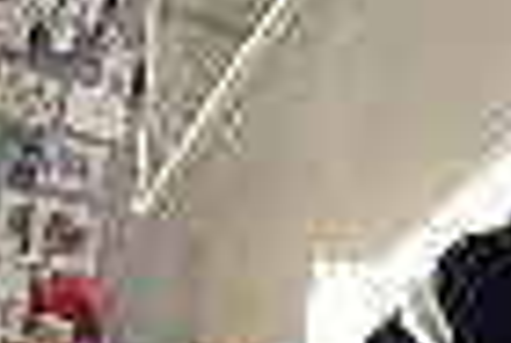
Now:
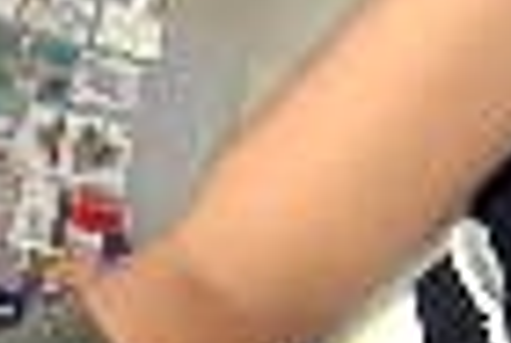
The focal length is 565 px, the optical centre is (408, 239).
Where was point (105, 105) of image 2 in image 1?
[73, 188]
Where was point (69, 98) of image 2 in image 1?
[37, 182]
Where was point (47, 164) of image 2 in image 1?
[18, 250]
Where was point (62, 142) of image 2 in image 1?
[32, 228]
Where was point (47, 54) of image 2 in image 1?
[13, 138]
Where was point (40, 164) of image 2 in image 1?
[10, 250]
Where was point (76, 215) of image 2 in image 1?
[48, 302]
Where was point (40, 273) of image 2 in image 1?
out of view
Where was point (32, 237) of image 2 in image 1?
[4, 325]
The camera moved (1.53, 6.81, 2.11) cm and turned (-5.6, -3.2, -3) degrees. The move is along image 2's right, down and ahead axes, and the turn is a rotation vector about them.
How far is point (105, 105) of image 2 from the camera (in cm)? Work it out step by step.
In image 1: (73, 188)
Lens distortion: too large to triangulate
Estimated depth ≈ 206.4 cm
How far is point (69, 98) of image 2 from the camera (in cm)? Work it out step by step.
In image 1: (37, 182)
Lens distortion: too large to triangulate
Estimated depth ≈ 196.2 cm
